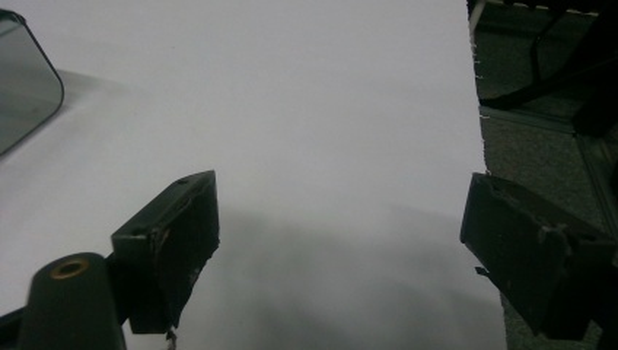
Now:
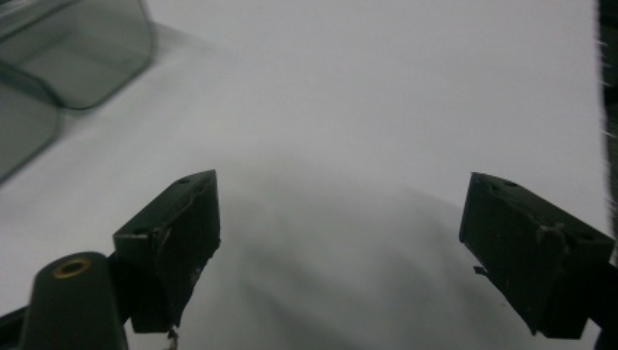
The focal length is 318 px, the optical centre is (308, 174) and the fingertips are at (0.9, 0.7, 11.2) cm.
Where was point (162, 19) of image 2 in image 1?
[69, 67]
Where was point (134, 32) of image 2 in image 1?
[42, 82]
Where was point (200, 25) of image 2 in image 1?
[111, 69]
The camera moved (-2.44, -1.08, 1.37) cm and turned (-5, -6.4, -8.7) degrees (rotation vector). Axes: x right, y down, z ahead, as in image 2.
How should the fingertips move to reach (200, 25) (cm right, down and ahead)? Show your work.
Same point in image 1: (111, 69)
Lens distortion: small
Corrected for the turn = (111, 69) rotated by (5, 6.4, 8.7) degrees = (170, 19)
Disparity in x = 170 - 200 = -30 px
Pixels from centre = 170 - 308 = -138 px
Depth = (focal length × move right - pixels from centre × move ahead) / disparity = (318 × (-2.44) - (-138) × 1.37) / (-30) = (-775.92 - (-189.06)) / (-30) = -586.86 / (-30) = 19.6 cm
Right of the camera = (x - centre x) × depth / focal length = (200 - 308) × 19.6 / 318 = -6.7 cm
Down from the camera = (y - centre y) × depth / focal length = (25 - 174) × 19.6 / 318 = -9.2 cm
Offset = (right, down, depth) - fingertips = (-6.7, -9.2, 19.6) - (0.9, 0.7, 11.2) = (-7.6, -9.9, 8.4) cm
Would closing now pinch that exact spot? no
